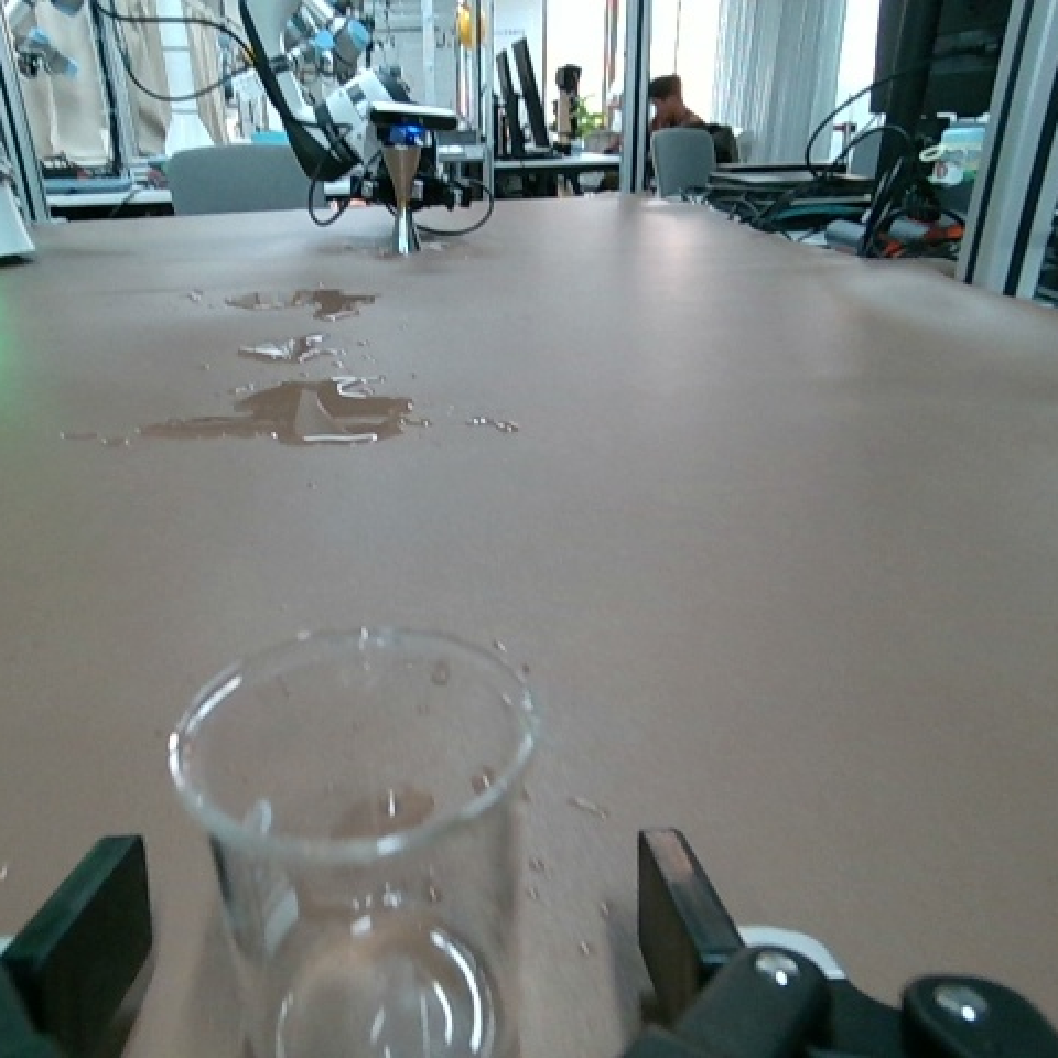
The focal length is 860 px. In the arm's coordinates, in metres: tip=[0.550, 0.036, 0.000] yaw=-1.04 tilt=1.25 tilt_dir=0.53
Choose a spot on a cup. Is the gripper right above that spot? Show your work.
Cup: at (347, 765)
Spot straight below the gripper: (399, 887)
Gap right in the image ≈ -0.014 m
Gap up in the image ≈ 0.037 m
Image right, in the arm's axes = (cos(yaw), sin(yaw)) = (cos(-1.04), sin(-1.04)) = (0.506, -0.862)
Image up, in the arm's axes = (-sin(yaw), cos(yaw)) = (0.862, 0.506)
Move = gap right * image right + gap up * image up = -0.014 * (0.506, -0.862) + 0.037 * (0.862, 0.506) = (0.025, 0.031) m
New position = tip + move = (0.550, 0.036) + (0.025, 0.031) = (0.575, 0.067) m
Length of the move = sqrt(0.025^2 + 0.031^2) = 0.040 m
Lined up (within 0.02 m)? 0.040 >= 0.02, so no
